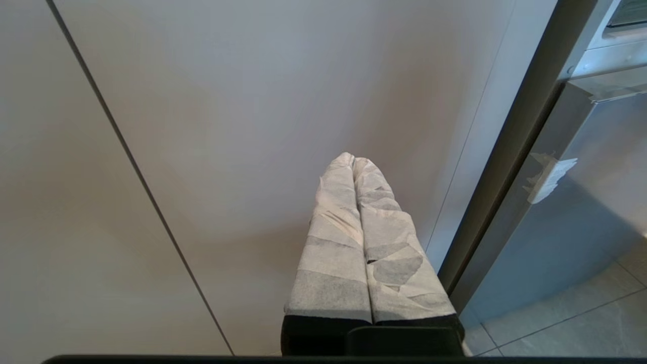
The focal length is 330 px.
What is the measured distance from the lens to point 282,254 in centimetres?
56.0

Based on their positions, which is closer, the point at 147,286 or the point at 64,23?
the point at 64,23

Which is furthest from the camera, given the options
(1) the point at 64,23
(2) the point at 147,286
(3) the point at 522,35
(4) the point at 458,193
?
(4) the point at 458,193

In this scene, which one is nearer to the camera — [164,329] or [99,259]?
[99,259]

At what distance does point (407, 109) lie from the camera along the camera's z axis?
1.429 ft

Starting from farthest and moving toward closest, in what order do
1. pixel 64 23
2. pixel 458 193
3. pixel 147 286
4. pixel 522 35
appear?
pixel 458 193 → pixel 147 286 → pixel 522 35 → pixel 64 23

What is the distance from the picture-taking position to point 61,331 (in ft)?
1.688

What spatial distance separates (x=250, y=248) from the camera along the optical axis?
524 millimetres

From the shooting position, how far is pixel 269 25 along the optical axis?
0.311m

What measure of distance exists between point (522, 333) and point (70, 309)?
111.4cm

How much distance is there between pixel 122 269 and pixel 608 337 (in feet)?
4.184

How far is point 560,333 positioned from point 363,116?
1004 mm

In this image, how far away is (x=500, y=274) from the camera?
735mm

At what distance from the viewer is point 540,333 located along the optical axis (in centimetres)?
96.7

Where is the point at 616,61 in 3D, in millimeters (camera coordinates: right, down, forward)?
(432, -181, 479)

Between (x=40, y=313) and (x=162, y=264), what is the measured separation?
18.1 cm

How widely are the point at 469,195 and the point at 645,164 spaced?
30.6cm

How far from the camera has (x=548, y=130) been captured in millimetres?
502

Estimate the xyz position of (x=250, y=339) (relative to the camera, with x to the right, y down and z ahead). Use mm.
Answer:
(-162, 348, 739)

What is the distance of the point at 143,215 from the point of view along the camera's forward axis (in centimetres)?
41.5

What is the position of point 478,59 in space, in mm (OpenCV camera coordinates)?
(200, -162, 420)

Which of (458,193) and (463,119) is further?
(458,193)

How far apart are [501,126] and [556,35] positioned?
14.2cm
